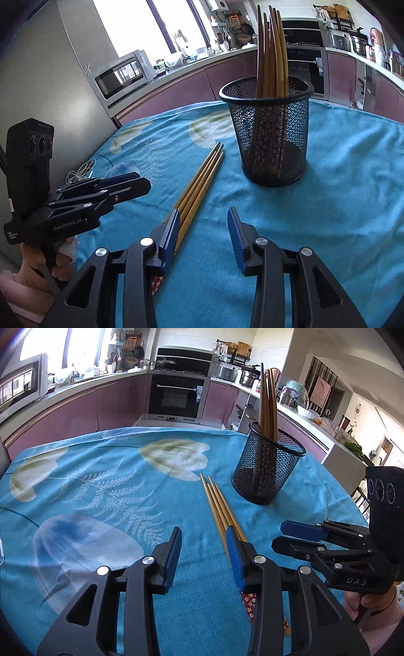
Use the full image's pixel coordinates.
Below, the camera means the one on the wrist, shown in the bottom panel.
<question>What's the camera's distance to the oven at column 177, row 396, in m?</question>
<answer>Roughly 1.929 m.</answer>
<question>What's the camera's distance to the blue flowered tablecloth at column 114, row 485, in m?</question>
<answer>Roughly 0.186 m.</answer>
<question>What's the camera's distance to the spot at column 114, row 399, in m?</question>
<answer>Roughly 0.985 m.</answer>
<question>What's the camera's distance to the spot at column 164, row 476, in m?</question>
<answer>Roughly 0.221 m.</answer>
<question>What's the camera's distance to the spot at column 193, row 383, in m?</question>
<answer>Roughly 1.799 m.</answer>
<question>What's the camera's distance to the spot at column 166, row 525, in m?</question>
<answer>Roughly 0.167 m.</answer>
